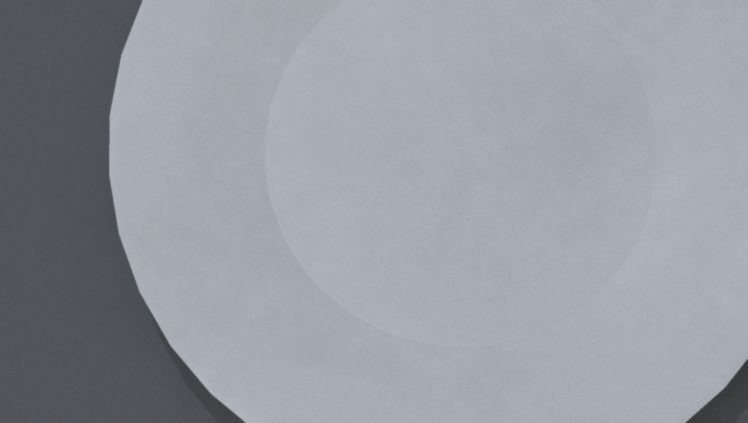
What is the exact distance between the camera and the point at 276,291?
52.7cm

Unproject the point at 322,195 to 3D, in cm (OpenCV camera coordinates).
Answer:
(-1.5, -0.5, 53.7)

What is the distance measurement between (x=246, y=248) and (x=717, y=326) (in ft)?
0.443

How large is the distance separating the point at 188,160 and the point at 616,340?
132 mm

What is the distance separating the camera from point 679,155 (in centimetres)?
53.6

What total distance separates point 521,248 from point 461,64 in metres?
0.057

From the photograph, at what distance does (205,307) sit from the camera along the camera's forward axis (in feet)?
1.702

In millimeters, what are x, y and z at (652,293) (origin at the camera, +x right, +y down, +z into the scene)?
(79, 24, 526)

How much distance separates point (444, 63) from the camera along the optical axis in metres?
0.543

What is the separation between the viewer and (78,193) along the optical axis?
0.541 metres

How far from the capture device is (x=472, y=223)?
535 millimetres

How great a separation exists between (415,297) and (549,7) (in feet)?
0.313

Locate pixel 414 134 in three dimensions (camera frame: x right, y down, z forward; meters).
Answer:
(0.012, -0.023, 0.540)

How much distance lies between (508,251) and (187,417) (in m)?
0.104

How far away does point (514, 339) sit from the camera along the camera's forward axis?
0.529 metres

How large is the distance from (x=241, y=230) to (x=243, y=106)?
0.121 ft

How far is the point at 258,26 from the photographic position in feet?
1.773

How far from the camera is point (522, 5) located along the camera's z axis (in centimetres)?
54.6
